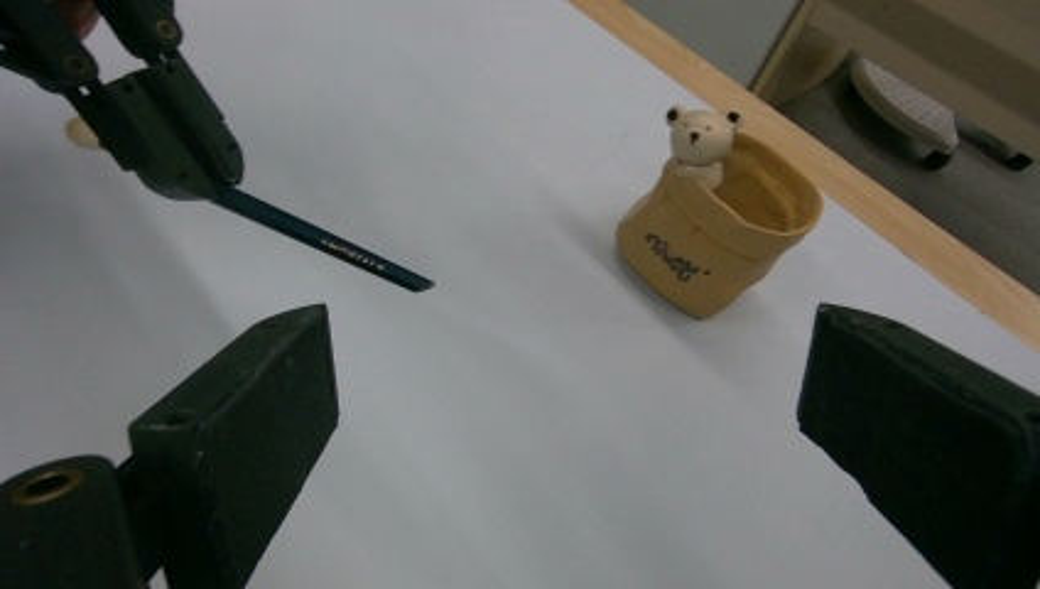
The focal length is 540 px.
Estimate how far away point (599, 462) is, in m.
0.244
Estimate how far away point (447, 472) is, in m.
0.229
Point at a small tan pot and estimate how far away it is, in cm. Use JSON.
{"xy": [702, 239], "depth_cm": 26.3}
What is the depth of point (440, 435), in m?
0.238
